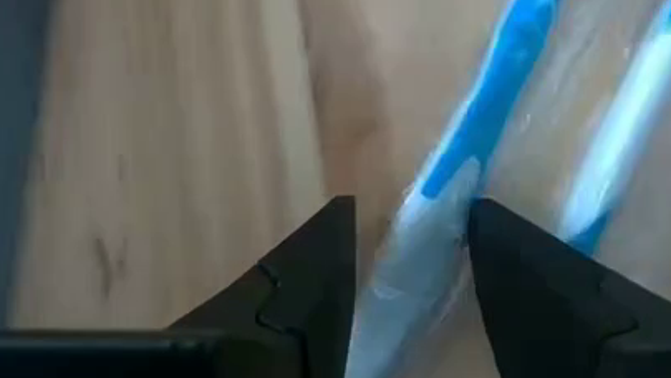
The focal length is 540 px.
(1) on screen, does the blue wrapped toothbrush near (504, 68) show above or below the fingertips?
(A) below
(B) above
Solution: (B)
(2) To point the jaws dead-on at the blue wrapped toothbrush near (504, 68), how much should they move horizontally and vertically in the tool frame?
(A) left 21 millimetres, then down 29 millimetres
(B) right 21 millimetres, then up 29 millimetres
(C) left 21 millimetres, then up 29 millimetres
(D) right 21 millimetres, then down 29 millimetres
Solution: (B)
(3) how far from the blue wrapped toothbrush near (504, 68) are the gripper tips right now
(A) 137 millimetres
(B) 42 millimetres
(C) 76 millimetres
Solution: (B)
